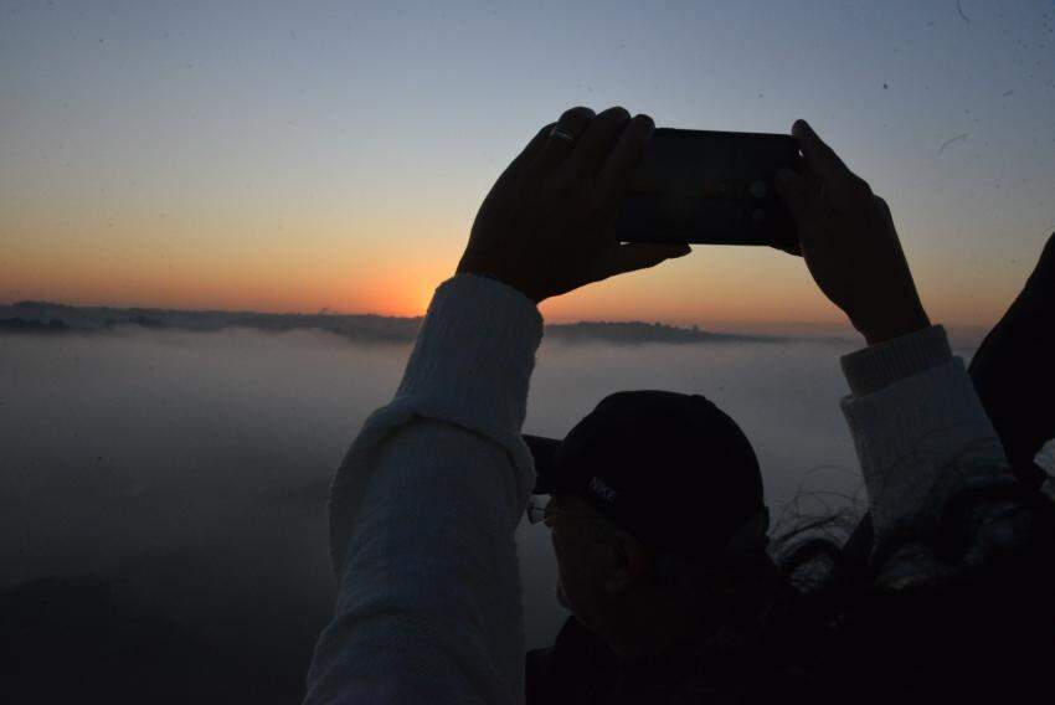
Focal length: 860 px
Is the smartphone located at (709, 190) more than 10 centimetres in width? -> no
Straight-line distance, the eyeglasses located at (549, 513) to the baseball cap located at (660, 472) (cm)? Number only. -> 13.3
